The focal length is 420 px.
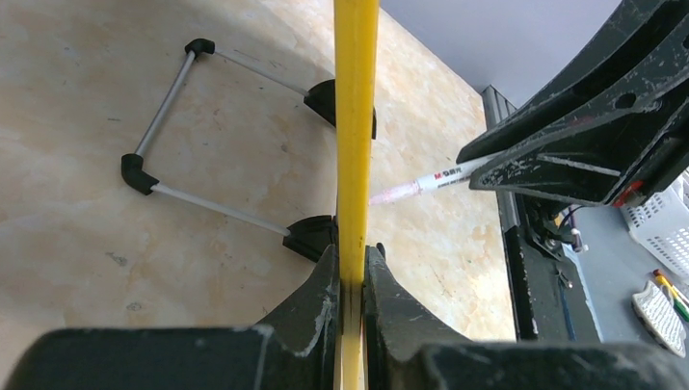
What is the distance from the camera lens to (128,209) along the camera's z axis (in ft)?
0.733

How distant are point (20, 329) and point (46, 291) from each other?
0.018 meters

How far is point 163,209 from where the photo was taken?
0.772 feet

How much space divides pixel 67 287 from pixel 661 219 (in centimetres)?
93.0

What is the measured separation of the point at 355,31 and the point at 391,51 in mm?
560

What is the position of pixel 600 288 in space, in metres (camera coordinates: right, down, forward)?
(0.350, 0.128, 0.555)

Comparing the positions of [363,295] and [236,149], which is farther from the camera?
[236,149]

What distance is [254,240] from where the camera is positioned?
0.856ft

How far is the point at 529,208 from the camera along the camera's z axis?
0.529 metres

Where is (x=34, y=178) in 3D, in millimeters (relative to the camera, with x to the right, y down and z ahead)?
(-151, -8, 203)

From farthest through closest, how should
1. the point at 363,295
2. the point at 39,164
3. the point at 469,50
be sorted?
the point at 469,50, the point at 39,164, the point at 363,295

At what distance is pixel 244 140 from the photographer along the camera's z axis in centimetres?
30.7

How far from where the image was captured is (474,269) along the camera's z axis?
397 mm

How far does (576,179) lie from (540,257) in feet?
0.937

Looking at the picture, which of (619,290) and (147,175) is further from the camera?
(619,290)

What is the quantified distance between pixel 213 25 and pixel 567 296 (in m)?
0.464

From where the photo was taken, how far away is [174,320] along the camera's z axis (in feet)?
0.669

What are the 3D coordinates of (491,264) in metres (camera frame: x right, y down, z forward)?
(0.151, 0.071, 0.421)

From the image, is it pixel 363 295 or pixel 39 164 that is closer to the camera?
pixel 363 295

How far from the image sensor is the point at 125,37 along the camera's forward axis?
11.60 inches

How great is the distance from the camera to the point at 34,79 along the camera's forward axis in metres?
0.234

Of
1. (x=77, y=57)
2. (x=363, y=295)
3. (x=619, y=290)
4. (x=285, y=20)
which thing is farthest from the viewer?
(x=619, y=290)
